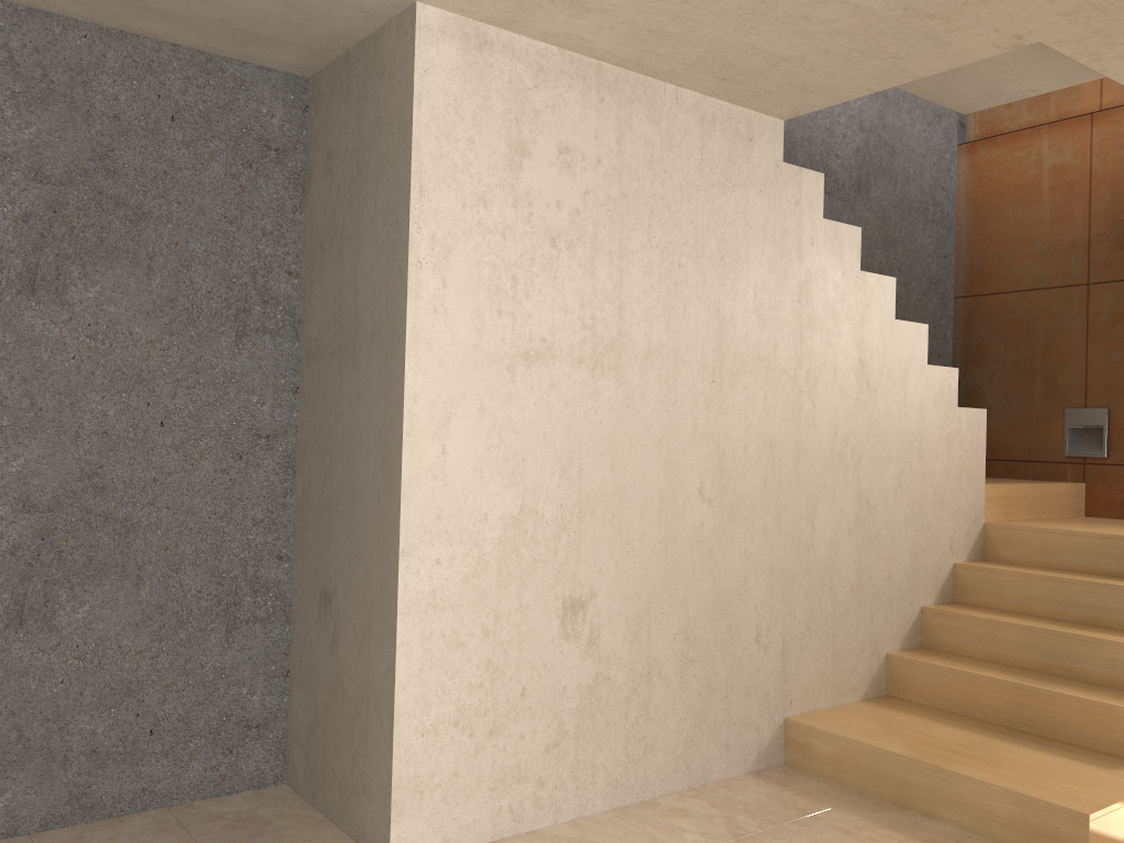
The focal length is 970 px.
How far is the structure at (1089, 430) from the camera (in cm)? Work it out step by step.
Edge pixels: (1086, 408), (1086, 457)
Actual size ~ 26.6 cm
Apparent size = 457 - 408 = 49 px
Depth = focal length * actual size / apparent size = 970 * 26.6 / 49 = 526.6 cm
